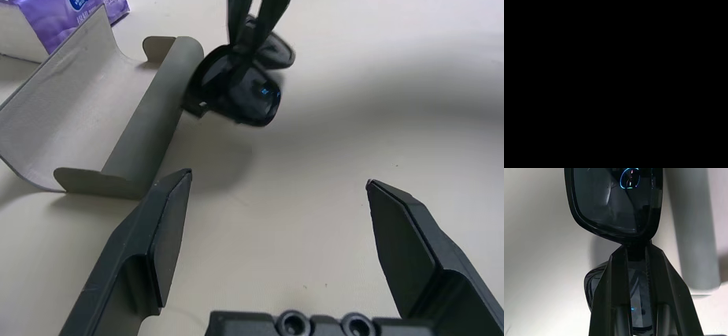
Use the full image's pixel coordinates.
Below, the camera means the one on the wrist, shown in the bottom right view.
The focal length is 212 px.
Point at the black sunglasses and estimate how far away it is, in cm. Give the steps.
Location: (614, 188)
Opposite edges: (565, 181), (663, 178)
Apparent size = √((663 − 565)² + (181 − 178)²) = 98 px
True size ≈ 5.5 cm
Depth = focal length × true size ÷ apparent size = 212 × 5.5 ÷ 98 = 11.9 cm
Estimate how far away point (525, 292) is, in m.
0.167
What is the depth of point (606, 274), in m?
0.102
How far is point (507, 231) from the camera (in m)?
0.157
